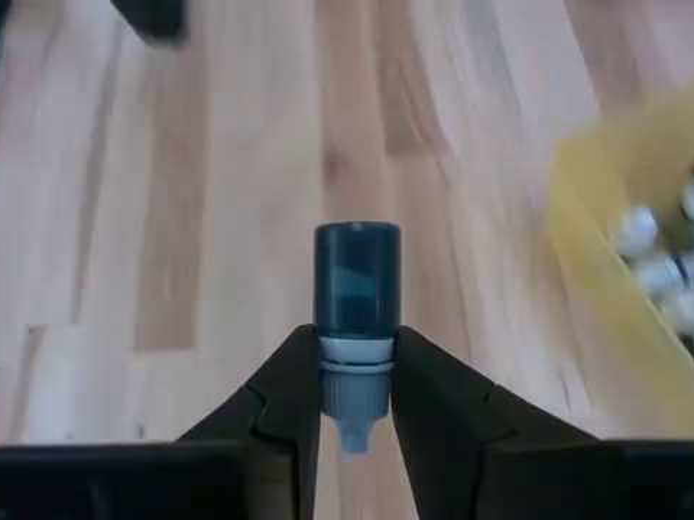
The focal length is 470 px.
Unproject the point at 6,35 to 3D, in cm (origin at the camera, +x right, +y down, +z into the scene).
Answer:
(-34.5, -22.8, 44.6)

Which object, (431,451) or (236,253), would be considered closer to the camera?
(431,451)

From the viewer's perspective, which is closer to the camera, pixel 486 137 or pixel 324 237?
pixel 324 237

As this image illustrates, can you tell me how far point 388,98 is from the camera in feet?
1.09

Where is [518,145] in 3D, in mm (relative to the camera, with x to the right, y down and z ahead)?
(106, -72, 302)

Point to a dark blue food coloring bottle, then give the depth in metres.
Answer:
(359, 282), 0.098 metres

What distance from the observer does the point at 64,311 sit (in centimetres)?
31.7

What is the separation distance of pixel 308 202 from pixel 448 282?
105 millimetres

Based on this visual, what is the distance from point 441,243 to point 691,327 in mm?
124

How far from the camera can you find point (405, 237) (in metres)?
0.29

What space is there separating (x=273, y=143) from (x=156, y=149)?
0.10m

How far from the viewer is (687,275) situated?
240 millimetres

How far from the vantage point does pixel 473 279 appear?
277mm

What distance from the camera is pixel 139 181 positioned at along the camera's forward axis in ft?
1.14

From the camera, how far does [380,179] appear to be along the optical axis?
0.31 metres

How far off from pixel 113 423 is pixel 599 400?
0.906ft

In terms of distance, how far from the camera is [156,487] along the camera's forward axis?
35mm

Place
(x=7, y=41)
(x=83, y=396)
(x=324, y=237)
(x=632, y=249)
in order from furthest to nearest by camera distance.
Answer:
1. (x=7, y=41)
2. (x=83, y=396)
3. (x=632, y=249)
4. (x=324, y=237)
